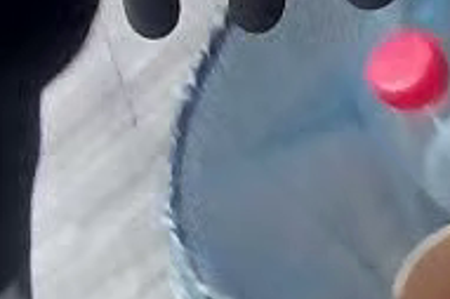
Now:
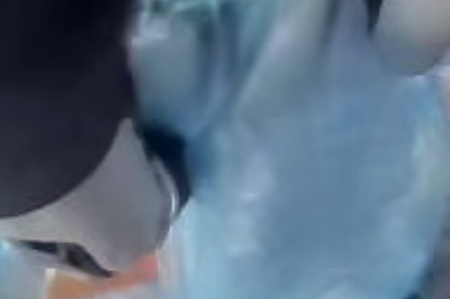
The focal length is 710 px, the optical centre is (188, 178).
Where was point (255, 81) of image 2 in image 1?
moved
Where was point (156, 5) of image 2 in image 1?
moved
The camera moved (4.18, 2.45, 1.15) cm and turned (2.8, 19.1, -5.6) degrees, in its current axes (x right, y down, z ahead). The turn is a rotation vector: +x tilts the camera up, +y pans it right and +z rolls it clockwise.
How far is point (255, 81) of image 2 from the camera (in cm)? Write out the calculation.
Same point in image 1: it moved, so can't triangulate
Estimated depth ≈ 13.8 cm
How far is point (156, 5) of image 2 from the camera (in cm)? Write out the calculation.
Same point in image 1: it moved, so can't triangulate
Estimated depth ≈ 10.2 cm
